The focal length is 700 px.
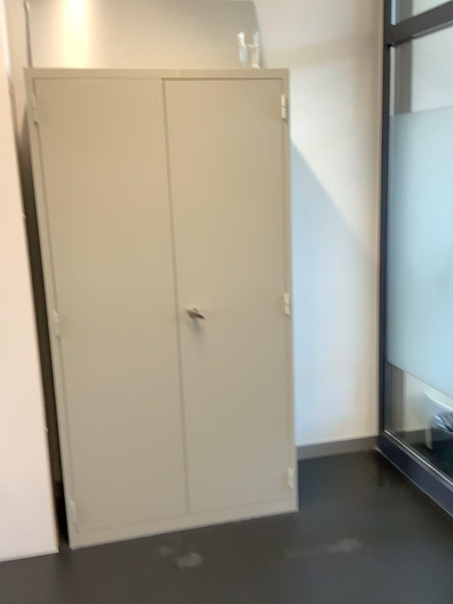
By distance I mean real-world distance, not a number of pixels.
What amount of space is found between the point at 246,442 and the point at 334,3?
208 cm

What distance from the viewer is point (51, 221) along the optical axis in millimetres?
2646

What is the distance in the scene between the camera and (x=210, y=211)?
2.78 metres

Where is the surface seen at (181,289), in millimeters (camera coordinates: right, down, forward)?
(-181, -49, 2814)

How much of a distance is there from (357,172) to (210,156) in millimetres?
1004

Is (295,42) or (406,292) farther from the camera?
(406,292)

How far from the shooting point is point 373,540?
285 centimetres

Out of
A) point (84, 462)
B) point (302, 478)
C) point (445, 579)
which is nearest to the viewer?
point (445, 579)

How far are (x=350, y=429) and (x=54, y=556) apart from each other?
167cm

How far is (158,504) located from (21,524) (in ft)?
1.84

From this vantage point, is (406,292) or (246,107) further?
(406,292)

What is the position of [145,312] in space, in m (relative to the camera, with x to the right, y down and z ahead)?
(-0.32, 0.04, 2.80)

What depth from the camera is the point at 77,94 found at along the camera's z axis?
2.58 metres

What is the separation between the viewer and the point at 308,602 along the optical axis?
245 cm

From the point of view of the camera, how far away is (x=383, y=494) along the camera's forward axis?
128 inches

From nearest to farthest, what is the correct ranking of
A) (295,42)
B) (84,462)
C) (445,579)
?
(445,579), (84,462), (295,42)

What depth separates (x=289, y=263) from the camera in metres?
3.40

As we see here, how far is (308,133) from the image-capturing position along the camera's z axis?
3361mm

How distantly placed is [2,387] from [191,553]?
101 centimetres

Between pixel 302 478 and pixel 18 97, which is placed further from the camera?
pixel 302 478

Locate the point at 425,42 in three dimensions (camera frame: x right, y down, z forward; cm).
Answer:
(99, -128, 344)

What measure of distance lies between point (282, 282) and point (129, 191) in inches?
28.6

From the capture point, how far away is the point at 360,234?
351 centimetres
